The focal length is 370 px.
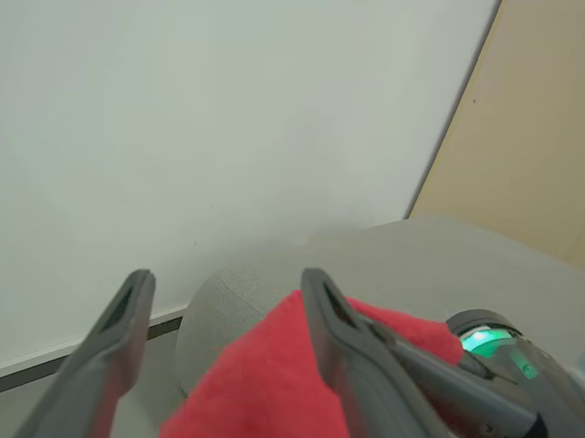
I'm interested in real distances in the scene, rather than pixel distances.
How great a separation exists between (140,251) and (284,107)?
0.470m

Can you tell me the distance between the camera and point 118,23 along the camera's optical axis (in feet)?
1.776

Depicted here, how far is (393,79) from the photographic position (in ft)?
3.987

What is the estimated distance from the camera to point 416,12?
1.153 meters

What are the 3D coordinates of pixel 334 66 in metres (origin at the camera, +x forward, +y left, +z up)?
(0.983, -0.100, 0.377)

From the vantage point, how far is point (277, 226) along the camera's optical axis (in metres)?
1.072

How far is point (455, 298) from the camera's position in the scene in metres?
0.714

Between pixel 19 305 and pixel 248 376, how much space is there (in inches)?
25.29

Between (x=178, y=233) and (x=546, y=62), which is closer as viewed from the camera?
(x=178, y=233)

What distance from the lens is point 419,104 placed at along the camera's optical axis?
1425 mm

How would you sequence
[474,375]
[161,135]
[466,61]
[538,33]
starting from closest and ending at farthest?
[474,375] → [161,135] → [538,33] → [466,61]

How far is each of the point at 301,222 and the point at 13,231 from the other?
79.6 centimetres

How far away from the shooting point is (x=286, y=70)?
0.861 meters

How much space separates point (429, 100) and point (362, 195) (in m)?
0.415

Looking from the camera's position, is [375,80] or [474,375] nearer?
[474,375]

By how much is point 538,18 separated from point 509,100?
0.244m

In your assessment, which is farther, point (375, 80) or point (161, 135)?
point (375, 80)

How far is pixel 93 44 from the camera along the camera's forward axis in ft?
1.712

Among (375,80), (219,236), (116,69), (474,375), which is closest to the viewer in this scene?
(474,375)

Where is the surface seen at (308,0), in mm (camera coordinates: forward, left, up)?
(826, -30, 458)

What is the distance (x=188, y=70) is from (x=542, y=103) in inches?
43.58

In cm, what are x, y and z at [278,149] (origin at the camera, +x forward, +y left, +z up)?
(94.5, 3.8, 17.1)

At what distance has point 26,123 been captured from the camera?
48.1 cm
